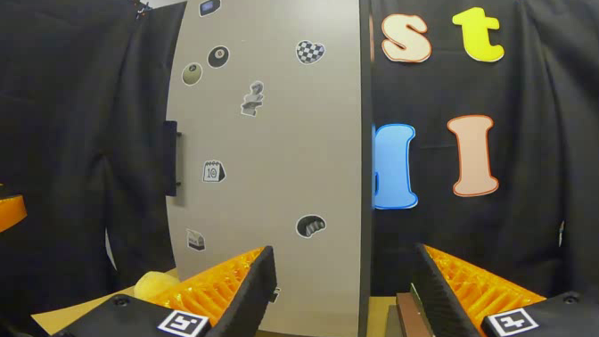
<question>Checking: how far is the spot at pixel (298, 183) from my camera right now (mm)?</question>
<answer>About 436 mm</answer>
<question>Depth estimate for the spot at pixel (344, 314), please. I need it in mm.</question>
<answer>About 437 mm</answer>
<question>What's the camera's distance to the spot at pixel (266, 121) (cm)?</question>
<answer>About 44.4 cm</answer>
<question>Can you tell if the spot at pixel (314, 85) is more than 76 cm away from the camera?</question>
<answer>No</answer>
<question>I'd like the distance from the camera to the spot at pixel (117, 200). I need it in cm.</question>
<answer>About 103.9 cm</answer>
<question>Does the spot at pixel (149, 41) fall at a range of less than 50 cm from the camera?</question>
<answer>No</answer>
